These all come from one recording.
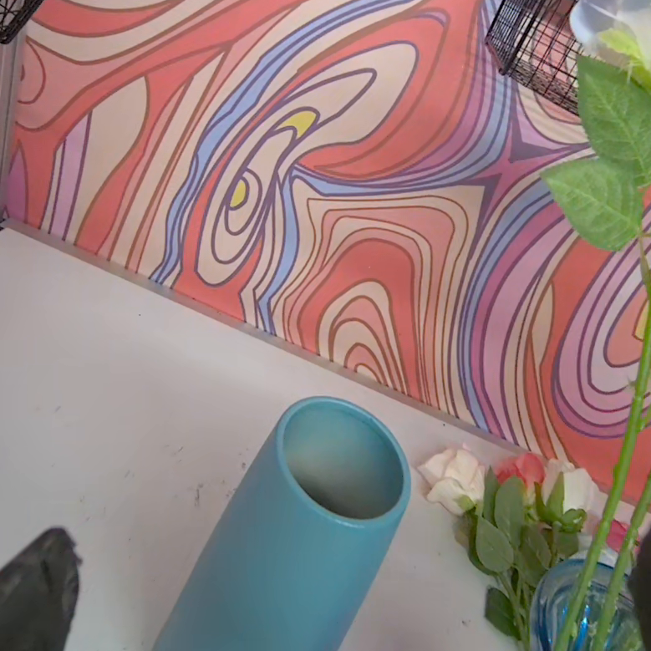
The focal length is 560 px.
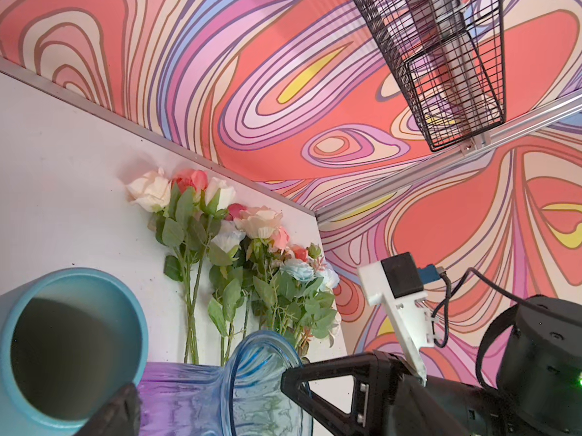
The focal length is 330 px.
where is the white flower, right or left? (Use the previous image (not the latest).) right
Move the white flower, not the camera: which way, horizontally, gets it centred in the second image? right
